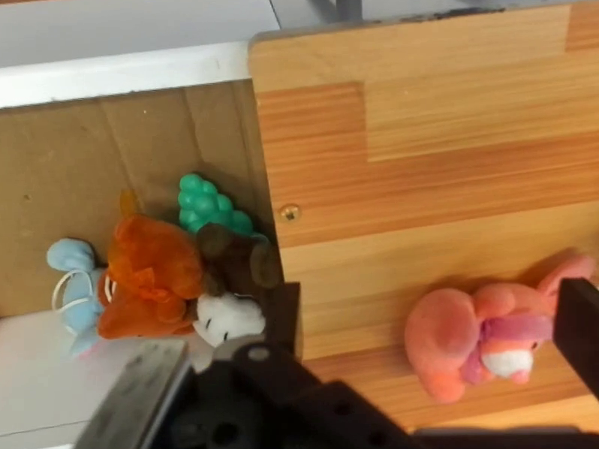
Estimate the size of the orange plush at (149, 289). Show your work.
True size ~ 5.7 cm
Endpoints: (148, 336), (153, 219)
Size in pixels = sqrt((153 - 148)**2 + (336 - 219)**2) = 117 px
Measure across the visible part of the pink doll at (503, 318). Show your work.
True size ~ 4.6 cm
Endpoints: (495, 283), (519, 383)
Size in pixels = sqrt((519 - 495)**2 + (383 - 283)**2) = 103 px
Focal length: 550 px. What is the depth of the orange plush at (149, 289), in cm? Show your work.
Distance from the camera = focal length * true size / size in pixels = 550 * 5.7 / 117 = 26.8 cm
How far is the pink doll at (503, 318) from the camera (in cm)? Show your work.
Distance from the camera = focal length * true size / size in pixels = 550 * 4.6 / 103 = 24.6 cm
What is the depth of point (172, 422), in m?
0.097
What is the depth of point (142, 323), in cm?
26.4
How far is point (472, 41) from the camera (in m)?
0.177
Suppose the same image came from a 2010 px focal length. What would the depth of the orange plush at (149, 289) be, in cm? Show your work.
Distance from the camera = focal length * true size / size in pixels = 2010 * 5.7 / 117 = 97.9 cm
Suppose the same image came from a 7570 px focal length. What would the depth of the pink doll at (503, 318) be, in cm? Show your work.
Distance from the camera = focal length * true size / size in pixels = 7570 * 4.6 / 103 = 338.1 cm
